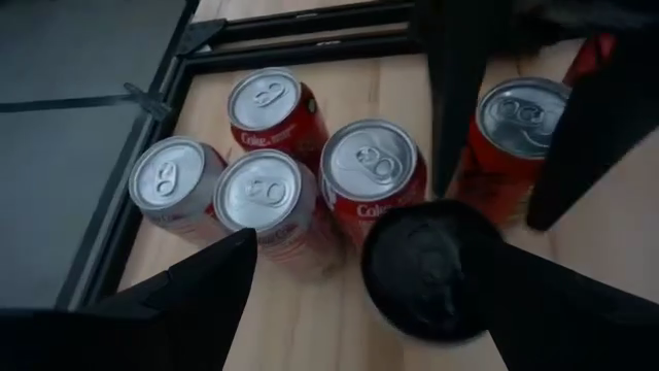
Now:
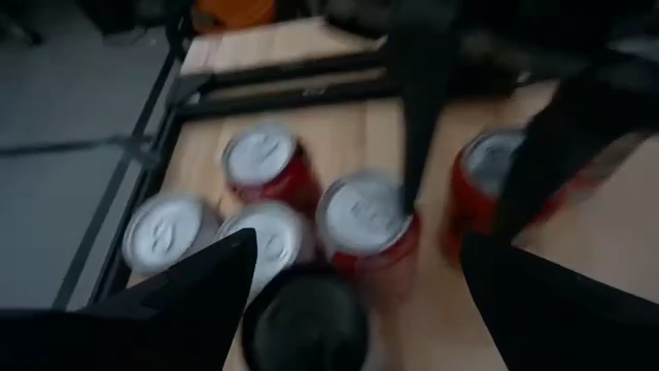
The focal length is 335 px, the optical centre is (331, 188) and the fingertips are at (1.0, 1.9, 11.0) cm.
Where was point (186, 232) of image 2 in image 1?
[190, 175]
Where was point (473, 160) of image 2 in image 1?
[488, 110]
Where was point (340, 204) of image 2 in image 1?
[343, 153]
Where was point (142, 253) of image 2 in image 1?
[147, 193]
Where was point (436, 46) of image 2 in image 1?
out of view
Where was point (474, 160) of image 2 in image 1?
[490, 110]
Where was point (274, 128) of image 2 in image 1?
[280, 75]
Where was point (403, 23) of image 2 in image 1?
out of view
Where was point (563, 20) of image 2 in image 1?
out of view
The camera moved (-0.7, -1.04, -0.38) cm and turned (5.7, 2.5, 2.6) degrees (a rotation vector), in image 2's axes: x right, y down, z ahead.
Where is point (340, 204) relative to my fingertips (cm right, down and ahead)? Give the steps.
Same point in image 1: (343, 153)
Lens distortion: small
Without the rotation = (343, 153) rotated by (-5.7, -2.5, -2.6) degrees = (328, 186)
Shift in y = 186 - 204 = -18 px
Pixels from centre = 186 - 188 = -2 px
Depth = (focal length · move down - pixels from centre · move ahead) / shift = (335 · (-1.04) - (-2) · (-0.38)) / (-18) = (-348.4 - 0.76) / (-18) = -349.16 / (-18) = 19.4 cm
Right of the camera = (x - centre x) · depth / focal length = (340 - 331) · 19.4 / 335 = 0.5 cm
Down from the camera = (y - centre y) · depth / focal length = (204 - 188) · 19.4 / 335 = 0.9 cm
From the fingertips = (right, down, depth) - fingertips = (0.5, 0.9, 19.4) - (1.0, 1.9, 11.0) = (-0.5, -1.0, 8.4) cm
Is that point where the fingertips would close? no
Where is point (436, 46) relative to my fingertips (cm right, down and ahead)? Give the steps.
Same point in image 1: out of view, so can't triangulate
Depth ≈ 13.3 cm
Right of the camera = (x - centre x) · depth / focal length = (436 - 331) · 13.3 / 335 = 4.2 cm
Down from the camera = (y - centre y) · depth / focal length = (46 - 188) · 13.3 / 335 = -5.6 cm
From the fingertips = (right, down, depth) - fingertips = (4.2, -5.6, 13.3) - (1.0, 1.9, 11.0) = (3.2, -7.5, 2.3) cm
Is that point where the fingertips would close? no
